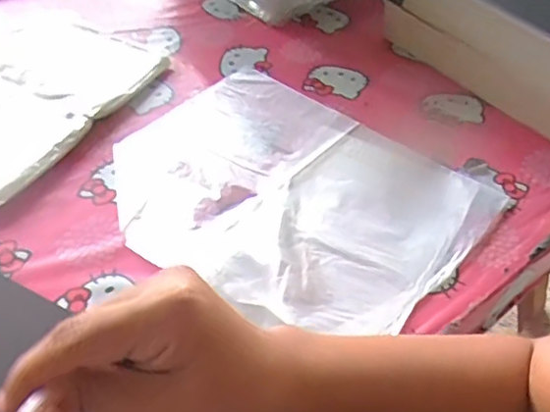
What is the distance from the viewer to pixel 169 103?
75.9 cm

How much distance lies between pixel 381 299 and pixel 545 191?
24.3 centimetres

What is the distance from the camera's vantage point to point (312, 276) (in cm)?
55.3

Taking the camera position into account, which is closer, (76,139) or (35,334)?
(35,334)

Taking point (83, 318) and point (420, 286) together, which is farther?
point (420, 286)

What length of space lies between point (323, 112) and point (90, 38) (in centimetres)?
35.0

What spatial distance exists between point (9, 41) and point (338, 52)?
0.452 meters

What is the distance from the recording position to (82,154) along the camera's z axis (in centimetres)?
67.8

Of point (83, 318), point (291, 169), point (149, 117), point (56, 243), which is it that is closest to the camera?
point (83, 318)

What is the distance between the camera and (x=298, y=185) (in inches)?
25.10

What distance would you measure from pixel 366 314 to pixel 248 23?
0.545 meters

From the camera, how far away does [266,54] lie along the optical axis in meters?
0.832

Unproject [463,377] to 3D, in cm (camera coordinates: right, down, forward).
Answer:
(10.8, 9.8, 32.2)

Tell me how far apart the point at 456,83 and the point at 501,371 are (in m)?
0.537

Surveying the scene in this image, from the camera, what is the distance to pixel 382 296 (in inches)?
21.18

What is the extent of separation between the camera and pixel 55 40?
2.588ft

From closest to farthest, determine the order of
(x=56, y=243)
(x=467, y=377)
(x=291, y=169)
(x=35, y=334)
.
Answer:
(x=467, y=377) < (x=35, y=334) < (x=56, y=243) < (x=291, y=169)

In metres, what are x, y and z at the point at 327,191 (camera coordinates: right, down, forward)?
(0.058, -0.016, 0.627)

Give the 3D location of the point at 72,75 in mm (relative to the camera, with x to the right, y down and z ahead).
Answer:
(-259, -168, 747)

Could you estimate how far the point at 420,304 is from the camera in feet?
1.742

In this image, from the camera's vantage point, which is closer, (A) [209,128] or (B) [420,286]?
(B) [420,286]

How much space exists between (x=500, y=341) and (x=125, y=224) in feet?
1.311

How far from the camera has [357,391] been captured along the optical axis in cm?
28.5
